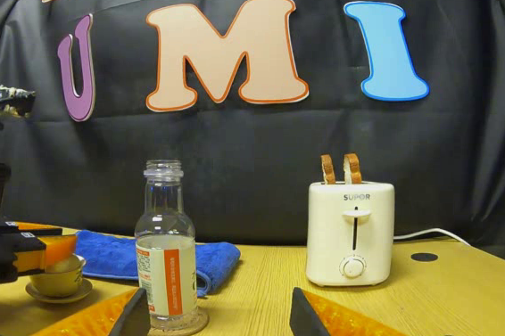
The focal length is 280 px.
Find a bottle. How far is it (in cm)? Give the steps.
Pixel: (164, 228)
Edge pixels: (136, 253), (194, 244)
Size in the image = √((194 - 136)² + (253 - 244)²) = 59 px
True size ≈ 5.8 cm
Depth = focal length × true size / size in the image = 280 × 5.8 / 59 = 27.5 cm
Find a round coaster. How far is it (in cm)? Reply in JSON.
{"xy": [85, 283], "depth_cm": 33.4}
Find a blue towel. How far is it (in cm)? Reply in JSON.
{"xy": [108, 250], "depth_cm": 46.4}
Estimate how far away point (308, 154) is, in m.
0.58
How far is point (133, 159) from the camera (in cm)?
67.2
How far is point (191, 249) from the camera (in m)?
0.28
